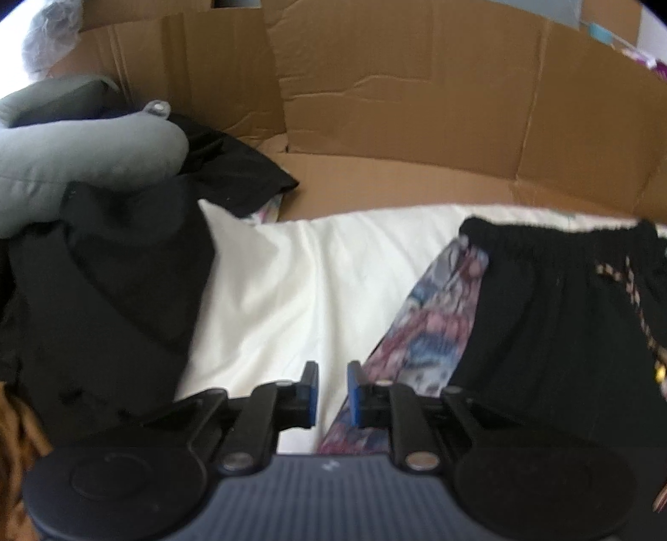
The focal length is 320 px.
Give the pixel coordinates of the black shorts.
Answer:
[546,310]

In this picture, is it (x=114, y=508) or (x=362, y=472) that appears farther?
(x=362, y=472)

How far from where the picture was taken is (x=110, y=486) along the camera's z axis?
1.46 inches

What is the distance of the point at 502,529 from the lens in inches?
1.24

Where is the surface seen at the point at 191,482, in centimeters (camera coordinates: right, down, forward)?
(-2.7, 4.0, 4.4)

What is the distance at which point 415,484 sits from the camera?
4.7 cm

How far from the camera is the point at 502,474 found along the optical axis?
46mm

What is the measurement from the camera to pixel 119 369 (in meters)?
0.115

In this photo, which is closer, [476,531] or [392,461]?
[476,531]

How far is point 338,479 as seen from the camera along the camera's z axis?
5.0cm

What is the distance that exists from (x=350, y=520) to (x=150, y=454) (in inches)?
1.75

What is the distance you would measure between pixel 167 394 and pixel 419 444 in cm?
12.3

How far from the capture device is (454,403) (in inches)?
3.16

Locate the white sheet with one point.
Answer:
(299, 284)

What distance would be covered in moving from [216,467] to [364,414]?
0.175 feet

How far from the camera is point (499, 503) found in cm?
3.8

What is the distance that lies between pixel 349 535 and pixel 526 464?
0.133 feet

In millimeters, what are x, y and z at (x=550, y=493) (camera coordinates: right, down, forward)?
(42, 41, 36)
